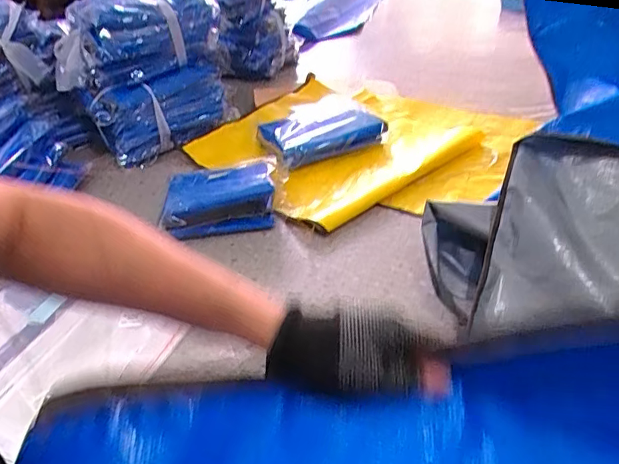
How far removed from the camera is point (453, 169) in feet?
3.843

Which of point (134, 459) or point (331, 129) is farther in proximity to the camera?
point (331, 129)

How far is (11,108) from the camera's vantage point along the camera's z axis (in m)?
1.130

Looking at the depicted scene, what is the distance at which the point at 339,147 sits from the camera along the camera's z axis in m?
1.160

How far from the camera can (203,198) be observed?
1004 millimetres

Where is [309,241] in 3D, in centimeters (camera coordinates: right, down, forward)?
(0.1, 1.7, 96.9)

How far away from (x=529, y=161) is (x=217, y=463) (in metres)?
0.643

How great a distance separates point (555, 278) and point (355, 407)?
0.468 m

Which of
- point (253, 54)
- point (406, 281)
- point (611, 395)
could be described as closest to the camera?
point (611, 395)

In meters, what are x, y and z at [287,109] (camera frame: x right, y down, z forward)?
(-0.059, -0.335, 1.373)

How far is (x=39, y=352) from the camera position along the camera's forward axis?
2.444 ft

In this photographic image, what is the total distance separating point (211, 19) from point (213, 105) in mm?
213

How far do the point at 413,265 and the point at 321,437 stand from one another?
58.8 centimetres

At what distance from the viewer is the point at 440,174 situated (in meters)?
1.172

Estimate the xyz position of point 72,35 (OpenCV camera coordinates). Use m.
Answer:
(-0.564, -0.468, 1.195)

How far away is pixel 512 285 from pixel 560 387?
1.510 ft

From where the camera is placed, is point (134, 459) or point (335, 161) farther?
point (335, 161)

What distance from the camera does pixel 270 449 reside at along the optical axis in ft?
1.057

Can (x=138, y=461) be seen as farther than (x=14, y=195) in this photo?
No

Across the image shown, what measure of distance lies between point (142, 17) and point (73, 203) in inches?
36.43

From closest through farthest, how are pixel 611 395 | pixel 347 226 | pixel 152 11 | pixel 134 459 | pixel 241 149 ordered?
1. pixel 611 395
2. pixel 134 459
3. pixel 347 226
4. pixel 152 11
5. pixel 241 149

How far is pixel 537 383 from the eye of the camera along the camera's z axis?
0.290m

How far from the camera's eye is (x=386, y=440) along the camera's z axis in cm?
32.3
